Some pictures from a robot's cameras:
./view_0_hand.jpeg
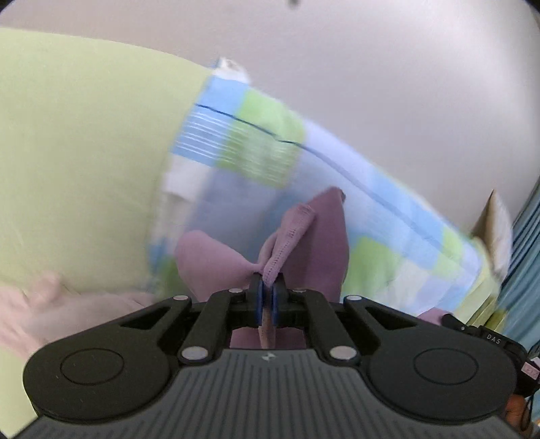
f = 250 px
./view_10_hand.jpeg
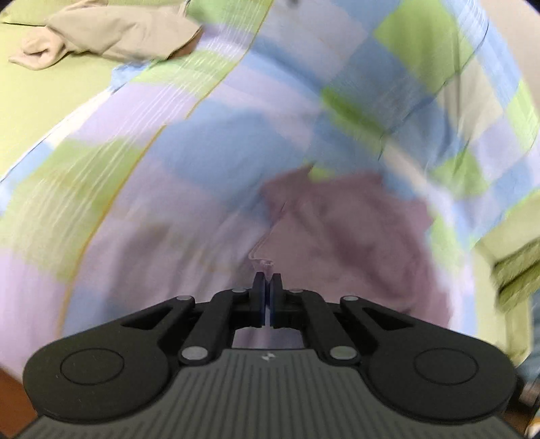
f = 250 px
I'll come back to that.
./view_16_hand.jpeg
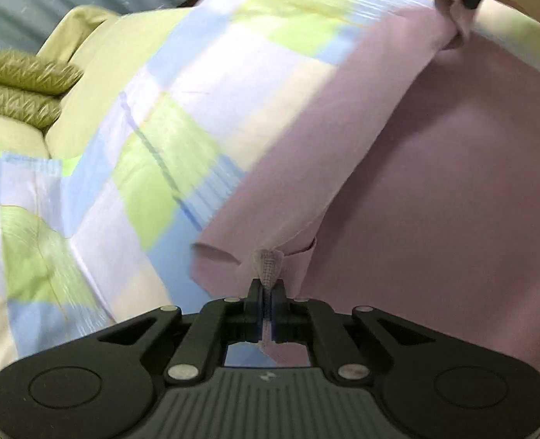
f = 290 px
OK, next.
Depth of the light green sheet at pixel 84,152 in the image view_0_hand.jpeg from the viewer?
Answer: The light green sheet at pixel 84,152 in the image view_0_hand.jpeg appears at a camera distance of 27.4 centimeters.
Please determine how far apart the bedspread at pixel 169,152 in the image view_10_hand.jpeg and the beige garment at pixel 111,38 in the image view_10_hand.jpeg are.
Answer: The bedspread at pixel 169,152 in the image view_10_hand.jpeg and the beige garment at pixel 111,38 in the image view_10_hand.jpeg are 27.8 centimeters apart.
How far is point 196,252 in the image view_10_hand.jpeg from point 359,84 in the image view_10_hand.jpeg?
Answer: A string stretched from point 196,252 in the image view_10_hand.jpeg to point 359,84 in the image view_10_hand.jpeg would measure 34.7 centimeters.
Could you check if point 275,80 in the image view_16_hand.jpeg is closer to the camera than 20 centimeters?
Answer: No.
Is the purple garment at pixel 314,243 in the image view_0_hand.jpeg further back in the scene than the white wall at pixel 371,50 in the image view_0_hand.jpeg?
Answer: No.
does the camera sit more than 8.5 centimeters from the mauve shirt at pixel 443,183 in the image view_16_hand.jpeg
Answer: Yes.
